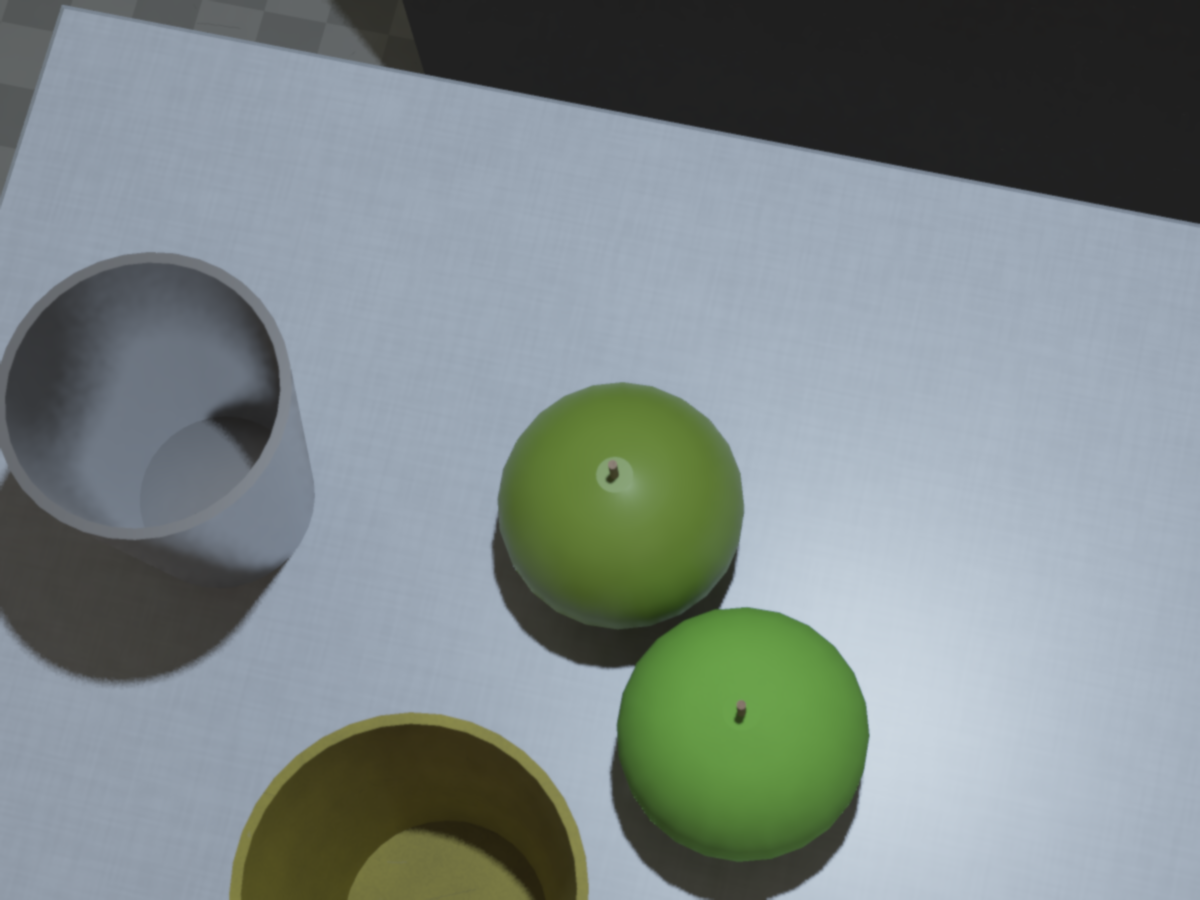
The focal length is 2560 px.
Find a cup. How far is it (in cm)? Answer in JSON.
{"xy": [160, 418], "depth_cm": 75.6}
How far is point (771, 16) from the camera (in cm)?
122.7
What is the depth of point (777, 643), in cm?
68.4
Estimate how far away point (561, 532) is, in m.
0.695
